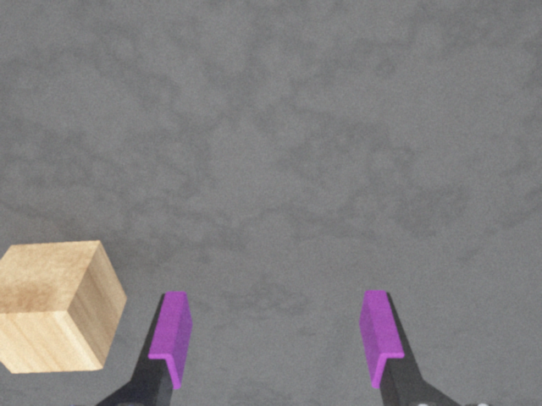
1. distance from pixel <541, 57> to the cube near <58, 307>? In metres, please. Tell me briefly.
0.149 m
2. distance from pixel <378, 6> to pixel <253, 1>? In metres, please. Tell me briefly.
0.030 m
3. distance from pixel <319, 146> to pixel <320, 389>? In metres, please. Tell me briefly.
0.147 m
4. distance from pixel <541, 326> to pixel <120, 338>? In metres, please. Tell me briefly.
0.186 m
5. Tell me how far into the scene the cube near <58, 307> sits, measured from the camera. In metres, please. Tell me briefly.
0.118 m or so.
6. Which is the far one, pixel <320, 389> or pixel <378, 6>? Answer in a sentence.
The farther one is pixel <320, 389>.
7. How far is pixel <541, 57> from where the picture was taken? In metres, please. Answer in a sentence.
The camera is 0.102 m from pixel <541, 57>.
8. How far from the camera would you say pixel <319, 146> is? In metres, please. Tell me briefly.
Looks like 0.118 m.
